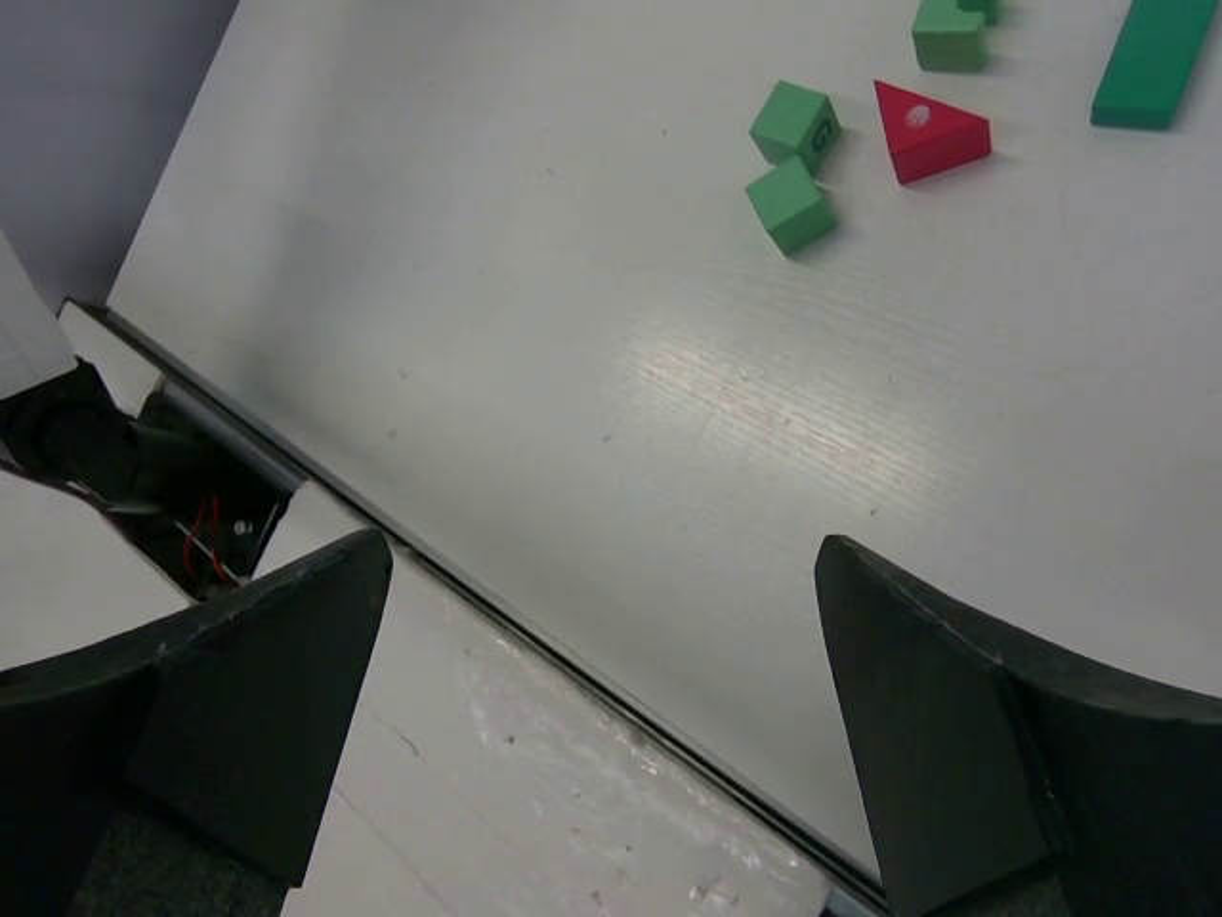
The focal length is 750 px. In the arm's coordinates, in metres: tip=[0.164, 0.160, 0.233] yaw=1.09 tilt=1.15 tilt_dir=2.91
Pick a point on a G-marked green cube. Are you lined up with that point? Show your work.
G-marked green cube: pixel (795, 211)
Going straight down, the gripper lands at: (850, 587)
Gap right in the picture ≈ -0.009 m
Gap up in the picture ≈ 0.173 m
Picture right, in the arm's axes = (cos(yaw), sin(yaw)) = (cos(1.09), sin(1.09)) = (0.462, 0.887)
Picture up, in the arm's axes = (-sin(yaw), cos(yaw)) = (-0.887, 0.462)
Move = gap right × picture right + gap up × picture up = -0.009 × (0.462, 0.887) + 0.173 × (-0.887, 0.462) = (-0.158, 0.072) m
Target = tip + move = (0.164, 0.160) + (-0.158, 0.072) = (0.006, 0.232) m
Distance to move = √((-0.158)² + 0.072²) = 0.174 m
Lined up (within 0.02 m)? 0.174 ≥ 0.02, so no
